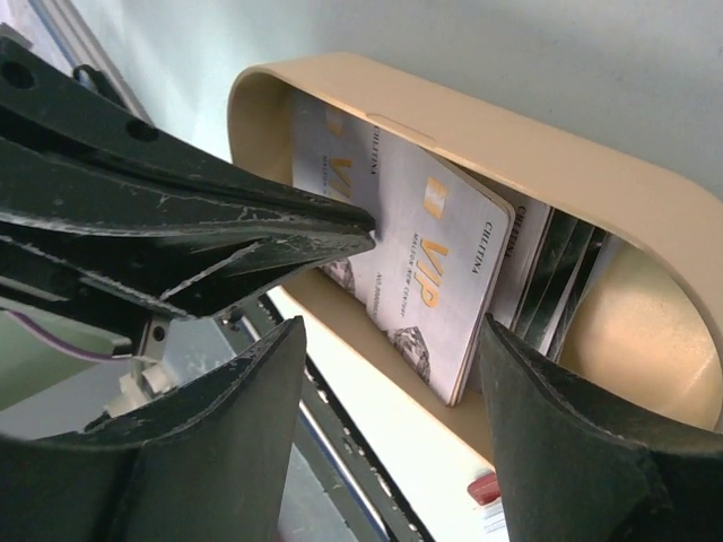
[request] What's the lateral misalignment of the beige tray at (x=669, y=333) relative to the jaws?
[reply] 80 millimetres to the right
